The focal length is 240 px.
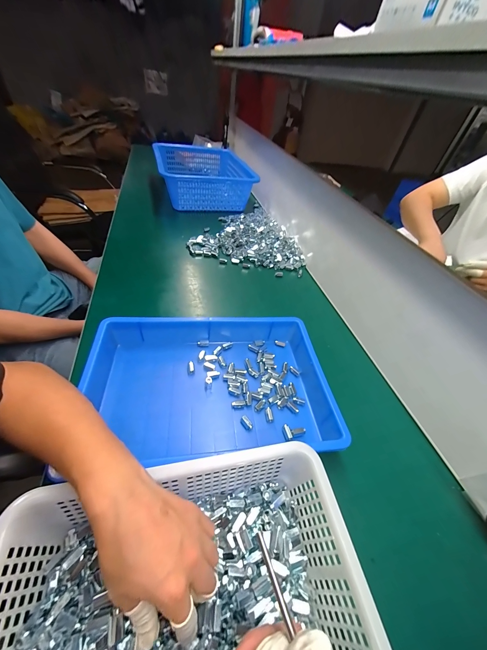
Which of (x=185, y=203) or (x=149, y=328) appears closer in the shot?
(x=149, y=328)

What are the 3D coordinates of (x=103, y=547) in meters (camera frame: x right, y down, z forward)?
(-0.110, 0.175, 0.189)

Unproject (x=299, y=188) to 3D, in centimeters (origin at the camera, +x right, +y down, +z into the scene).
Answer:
(19.4, -47.0, 82.5)

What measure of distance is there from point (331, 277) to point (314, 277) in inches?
2.12

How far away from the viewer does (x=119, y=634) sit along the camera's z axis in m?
0.209

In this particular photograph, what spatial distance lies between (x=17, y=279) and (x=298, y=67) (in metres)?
0.804

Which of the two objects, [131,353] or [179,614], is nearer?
[179,614]

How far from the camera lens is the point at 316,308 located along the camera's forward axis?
0.656m

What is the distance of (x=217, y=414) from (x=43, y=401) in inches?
8.90

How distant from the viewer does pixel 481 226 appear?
2.736ft

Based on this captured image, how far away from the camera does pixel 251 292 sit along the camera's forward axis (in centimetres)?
65.2

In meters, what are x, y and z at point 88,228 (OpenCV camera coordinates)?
(-0.857, -0.537, 1.329)

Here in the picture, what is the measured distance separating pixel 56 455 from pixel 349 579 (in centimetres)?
29.5

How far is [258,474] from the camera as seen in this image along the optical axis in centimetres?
30.1

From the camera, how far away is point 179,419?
374 mm

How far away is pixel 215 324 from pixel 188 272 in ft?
0.816

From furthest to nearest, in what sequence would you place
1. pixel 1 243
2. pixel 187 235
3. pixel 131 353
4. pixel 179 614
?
pixel 187 235 > pixel 1 243 > pixel 131 353 > pixel 179 614

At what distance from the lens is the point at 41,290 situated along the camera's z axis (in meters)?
0.656

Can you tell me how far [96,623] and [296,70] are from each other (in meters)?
0.915

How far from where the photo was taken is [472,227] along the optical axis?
85.2cm

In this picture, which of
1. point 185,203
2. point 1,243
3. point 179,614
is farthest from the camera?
point 185,203

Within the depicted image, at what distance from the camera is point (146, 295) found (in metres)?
0.563

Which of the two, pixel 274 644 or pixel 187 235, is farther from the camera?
pixel 187 235
